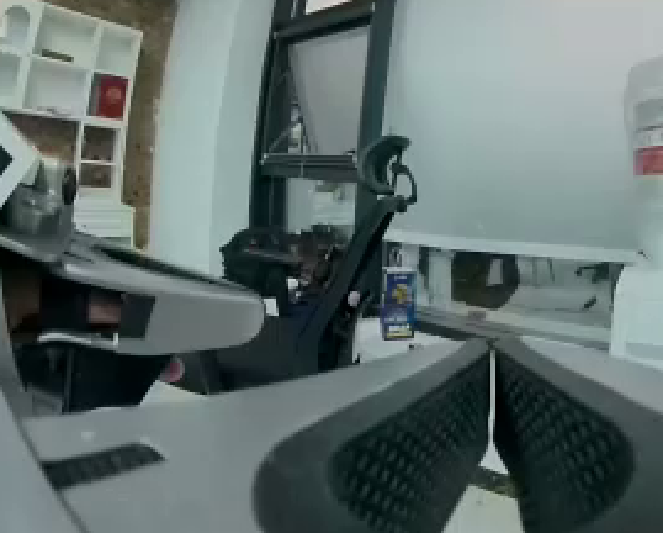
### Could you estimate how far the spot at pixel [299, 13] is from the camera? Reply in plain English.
The depth is 210 centimeters.

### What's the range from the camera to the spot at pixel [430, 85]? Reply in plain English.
The camera is 146 centimeters from the spot at pixel [430, 85].

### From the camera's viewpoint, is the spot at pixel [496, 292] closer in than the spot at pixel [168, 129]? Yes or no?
Yes.

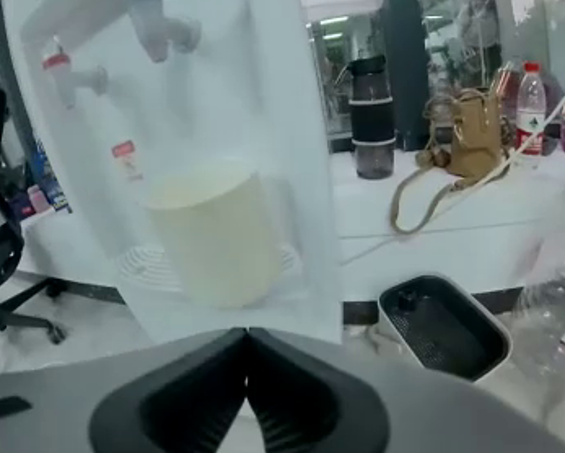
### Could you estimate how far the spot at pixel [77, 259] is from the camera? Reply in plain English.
The depth is 76 centimeters.

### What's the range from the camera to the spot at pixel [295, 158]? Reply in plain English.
The camera is 16 centimeters from the spot at pixel [295, 158].

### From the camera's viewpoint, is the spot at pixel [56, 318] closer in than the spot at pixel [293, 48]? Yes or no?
No.

